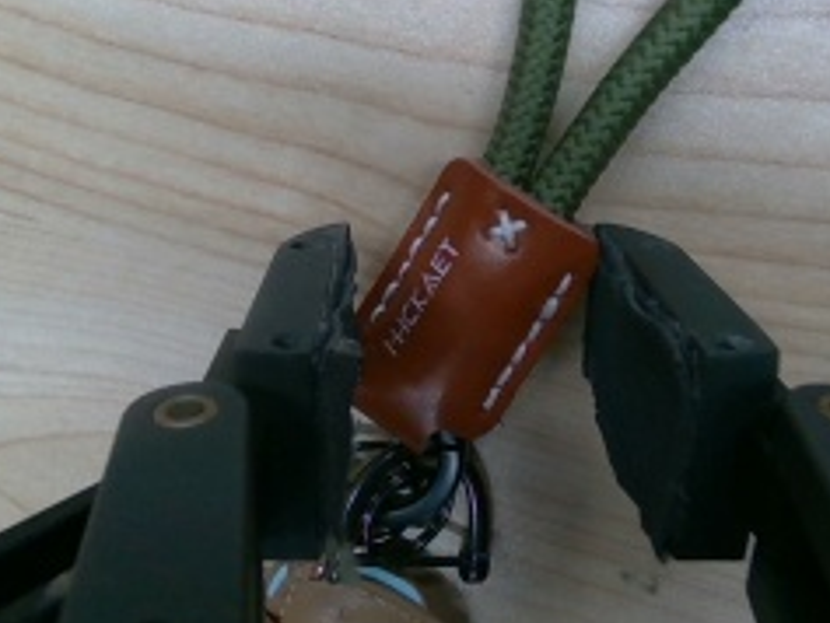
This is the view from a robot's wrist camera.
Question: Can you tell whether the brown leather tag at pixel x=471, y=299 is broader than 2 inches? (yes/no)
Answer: No

